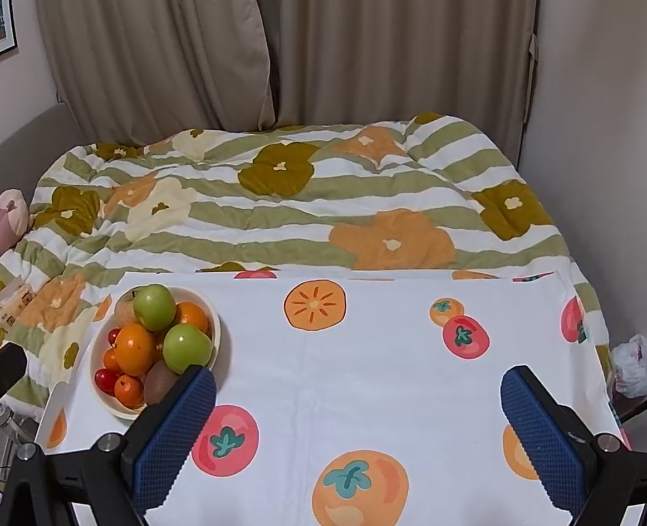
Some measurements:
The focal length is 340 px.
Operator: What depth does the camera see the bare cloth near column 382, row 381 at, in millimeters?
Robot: 357
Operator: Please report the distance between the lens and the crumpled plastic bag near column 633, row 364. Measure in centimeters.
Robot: 53.3
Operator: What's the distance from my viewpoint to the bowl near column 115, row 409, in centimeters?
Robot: 31.6
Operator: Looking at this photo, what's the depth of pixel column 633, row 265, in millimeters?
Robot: 613
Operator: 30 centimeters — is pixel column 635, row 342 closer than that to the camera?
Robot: No
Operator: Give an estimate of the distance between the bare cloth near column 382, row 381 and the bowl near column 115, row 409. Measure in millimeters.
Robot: 313
